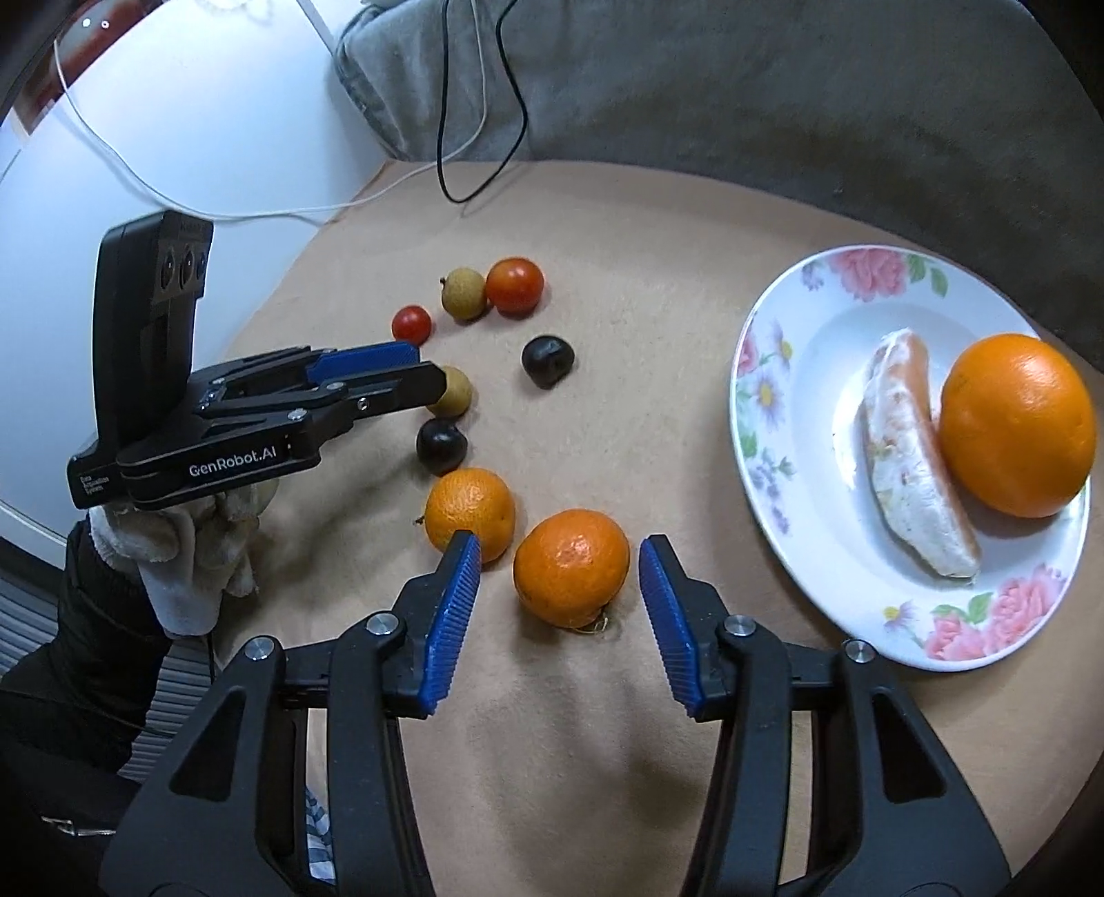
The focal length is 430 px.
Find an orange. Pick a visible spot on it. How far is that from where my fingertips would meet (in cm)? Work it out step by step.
Where the fingertips would meet: pixel (558, 552), depth ≈ 12.9 cm
Orange: pixel (573, 562), depth ≈ 12.2 cm
Forward = object depth − fingertip depth = 12.2 − 12.9 = -0.7 cm
Right of the fingertips ≈ 0.4 cm
Down from the fingertips ≈ 0.1 cm
Straight-line distance = √(forward² + right² + down²) = √((-0.7)² + 0.4² + 0.1²) = 0.8 cm
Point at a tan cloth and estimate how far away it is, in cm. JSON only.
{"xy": [561, 773], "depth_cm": 11.6}
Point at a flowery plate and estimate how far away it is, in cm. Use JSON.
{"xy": [811, 334], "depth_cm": 14.9}
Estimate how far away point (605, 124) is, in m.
0.24
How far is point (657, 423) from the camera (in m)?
0.17
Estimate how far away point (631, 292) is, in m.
0.21
